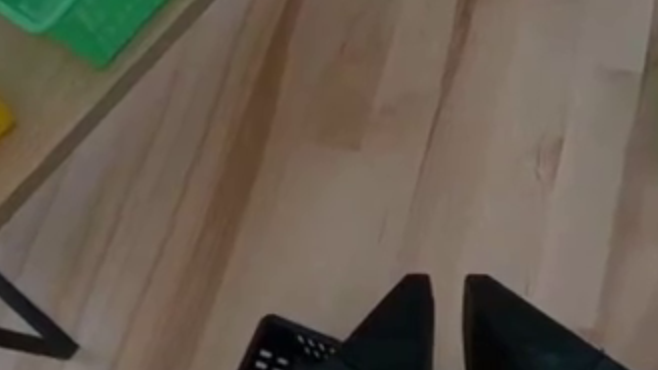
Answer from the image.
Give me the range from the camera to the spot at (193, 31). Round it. It's roughly 21in from the lens.
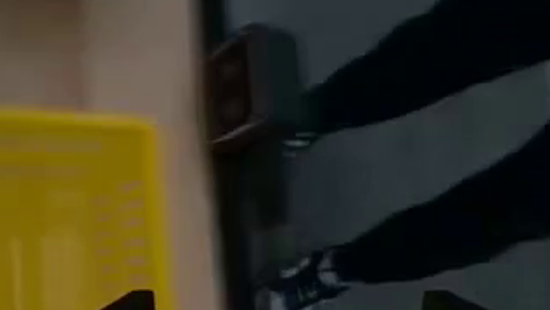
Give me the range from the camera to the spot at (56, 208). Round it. It's roughly 9in from the lens.
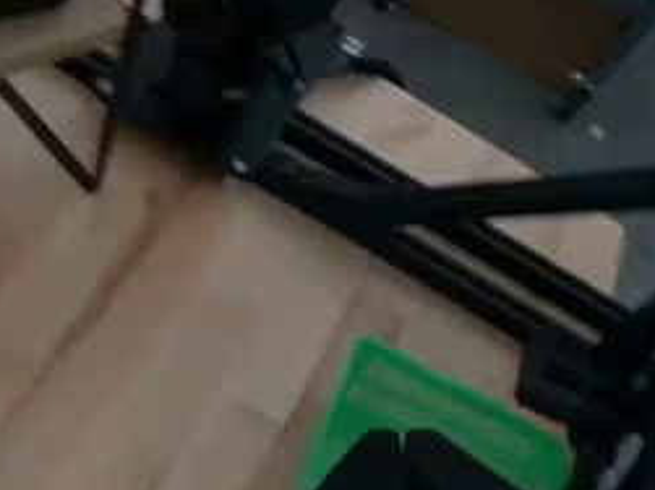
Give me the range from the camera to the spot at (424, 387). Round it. It's roughly 20in from the lens.
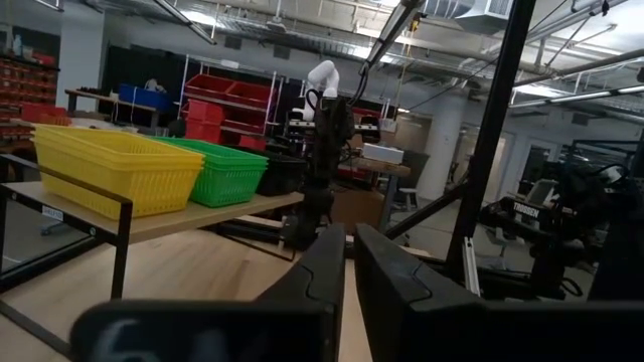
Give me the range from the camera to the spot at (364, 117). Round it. It's roughly 26in from the lens.
